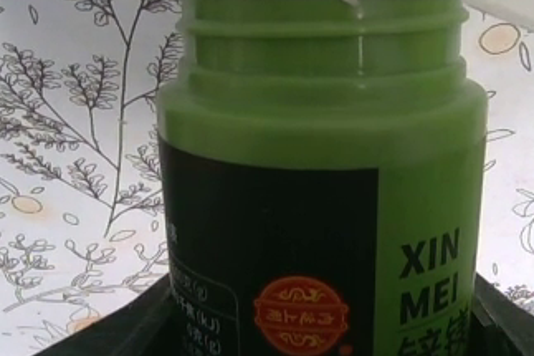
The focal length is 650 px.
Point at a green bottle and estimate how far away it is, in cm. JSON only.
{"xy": [321, 113], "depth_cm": 7.8}
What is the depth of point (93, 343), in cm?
8.9
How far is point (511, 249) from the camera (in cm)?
22.7
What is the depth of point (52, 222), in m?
0.209
